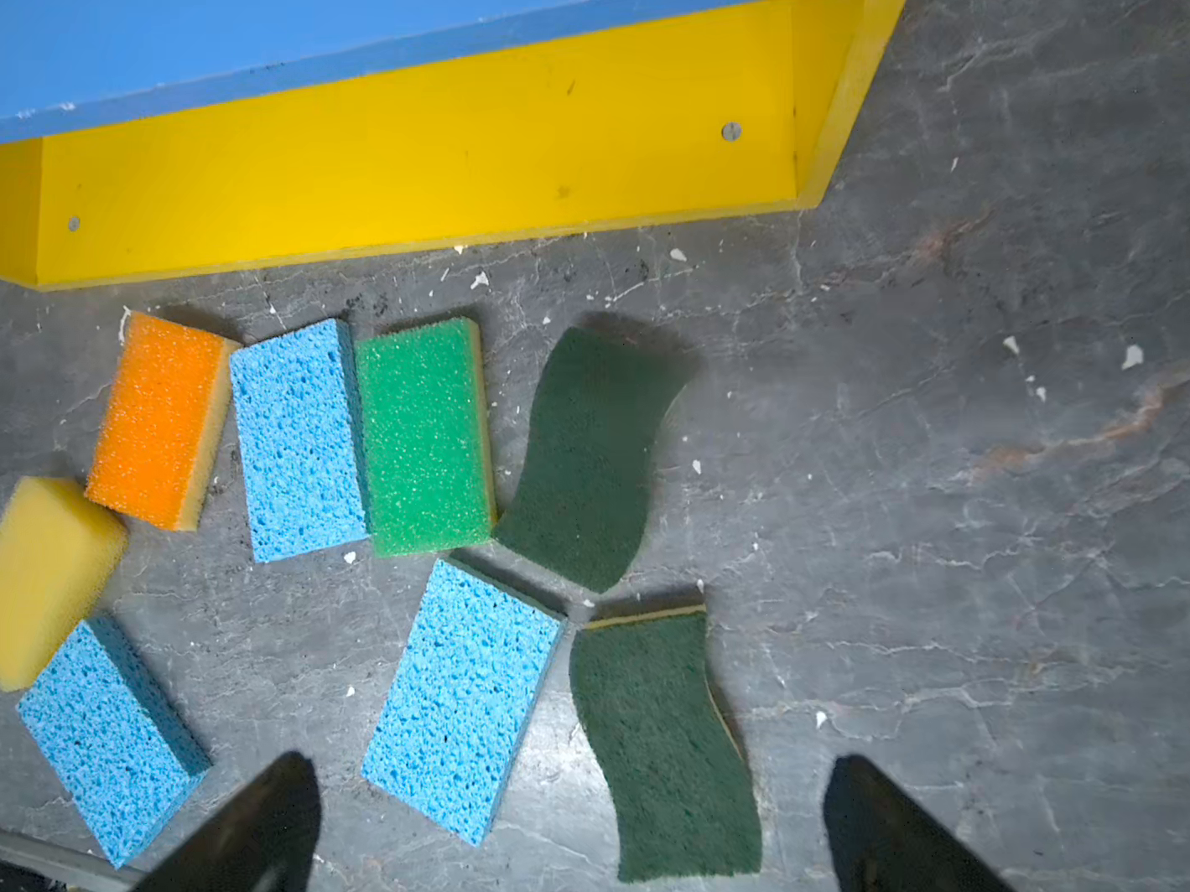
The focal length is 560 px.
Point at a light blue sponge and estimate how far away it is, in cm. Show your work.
Location: (119, 747)
Opposite edges: (54, 657), (167, 820)
Size in pixels = sqrt((167 - 54)^2 + (820 - 657)^2) = 198 px
Actual size ≈ 12.4 cm
Distance from the camera = focal length * actual size / size in pixels = 560 * 12.4 / 198 = 35.1 cm
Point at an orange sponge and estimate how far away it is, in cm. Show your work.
Location: (169, 391)
Opposite edges: (138, 517), (188, 328)
Size in pixels = sqrt((188 - 138)^2 + (517 - 328)^2) = 196 px
Actual size ≈ 11.3 cm
Distance from the camera = focal length * actual size / size in pixels = 560 * 11.3 / 196 = 32.3 cm
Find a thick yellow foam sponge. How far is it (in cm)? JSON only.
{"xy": [58, 541], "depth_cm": 35.0}
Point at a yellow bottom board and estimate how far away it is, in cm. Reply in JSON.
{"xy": [561, 136], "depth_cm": 30.5}
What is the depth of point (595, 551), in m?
0.278
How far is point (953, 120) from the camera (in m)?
0.272
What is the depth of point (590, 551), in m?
0.279
